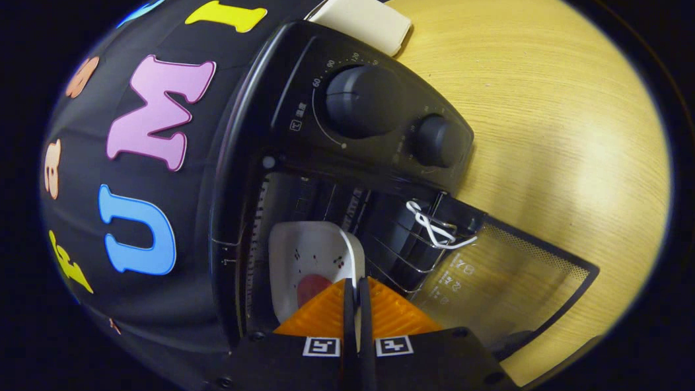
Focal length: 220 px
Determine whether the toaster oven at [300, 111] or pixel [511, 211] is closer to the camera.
The toaster oven at [300, 111]

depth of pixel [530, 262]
12.0 cm

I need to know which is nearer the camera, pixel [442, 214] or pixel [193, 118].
Pixel [442, 214]

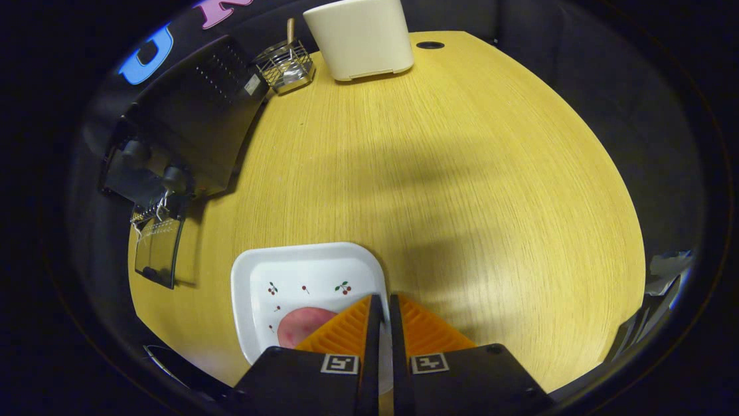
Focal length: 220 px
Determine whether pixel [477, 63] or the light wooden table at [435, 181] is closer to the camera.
The light wooden table at [435, 181]

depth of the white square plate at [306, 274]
16.8 cm

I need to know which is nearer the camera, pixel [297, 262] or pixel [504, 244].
Pixel [504, 244]

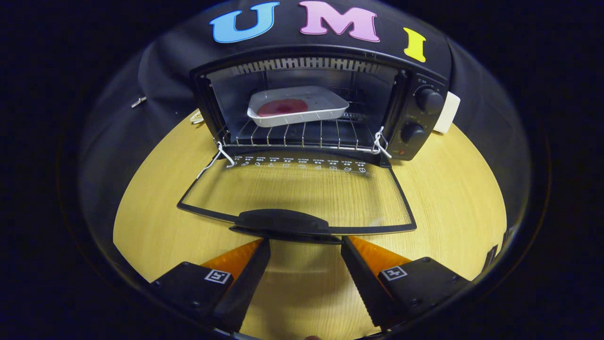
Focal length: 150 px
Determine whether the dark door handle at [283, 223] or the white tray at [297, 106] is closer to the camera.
The dark door handle

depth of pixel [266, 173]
22.9 cm

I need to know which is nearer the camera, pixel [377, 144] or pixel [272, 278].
Pixel [272, 278]

